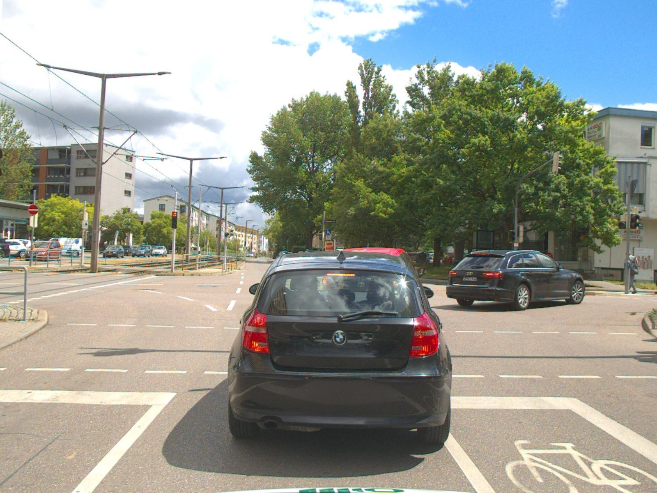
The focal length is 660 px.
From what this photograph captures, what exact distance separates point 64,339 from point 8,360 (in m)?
1.84

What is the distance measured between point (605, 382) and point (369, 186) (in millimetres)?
44474

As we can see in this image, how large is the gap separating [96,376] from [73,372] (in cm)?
43

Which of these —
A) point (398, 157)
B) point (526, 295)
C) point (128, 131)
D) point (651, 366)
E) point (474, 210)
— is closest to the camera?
point (651, 366)

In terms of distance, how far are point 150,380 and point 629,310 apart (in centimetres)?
1296

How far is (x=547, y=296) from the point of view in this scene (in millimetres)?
17473

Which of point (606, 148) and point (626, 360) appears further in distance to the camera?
point (606, 148)

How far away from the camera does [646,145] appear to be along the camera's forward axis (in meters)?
45.4

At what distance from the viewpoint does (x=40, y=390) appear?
21.8ft

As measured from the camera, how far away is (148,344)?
9.73 m

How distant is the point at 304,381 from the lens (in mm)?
4536

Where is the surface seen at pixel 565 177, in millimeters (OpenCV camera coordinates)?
(13771, -3813, 38818)

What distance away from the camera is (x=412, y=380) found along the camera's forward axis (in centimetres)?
465

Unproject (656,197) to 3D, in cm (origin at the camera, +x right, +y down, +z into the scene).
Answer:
(2147, -306, 4381)

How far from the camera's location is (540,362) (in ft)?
28.7

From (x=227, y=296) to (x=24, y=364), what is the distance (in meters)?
11.7

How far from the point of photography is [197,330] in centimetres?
1130

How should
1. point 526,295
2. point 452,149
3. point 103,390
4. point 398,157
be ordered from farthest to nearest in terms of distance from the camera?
point 398,157 → point 452,149 → point 526,295 → point 103,390

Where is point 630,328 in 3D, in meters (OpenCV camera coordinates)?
(5.76, 1.49, 12.75)

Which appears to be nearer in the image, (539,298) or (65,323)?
(65,323)

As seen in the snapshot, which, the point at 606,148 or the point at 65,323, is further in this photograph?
the point at 606,148

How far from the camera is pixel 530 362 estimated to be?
28.7 ft

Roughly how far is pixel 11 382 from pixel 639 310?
1418 centimetres
